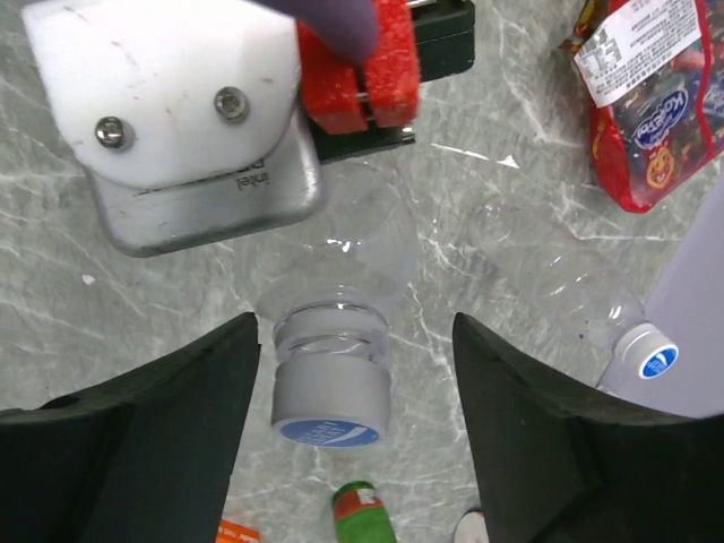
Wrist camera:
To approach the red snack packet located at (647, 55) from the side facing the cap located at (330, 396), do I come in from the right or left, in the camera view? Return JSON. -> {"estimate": "left"}
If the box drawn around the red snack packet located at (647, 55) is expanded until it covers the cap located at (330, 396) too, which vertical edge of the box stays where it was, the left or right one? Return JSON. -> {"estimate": "right"}
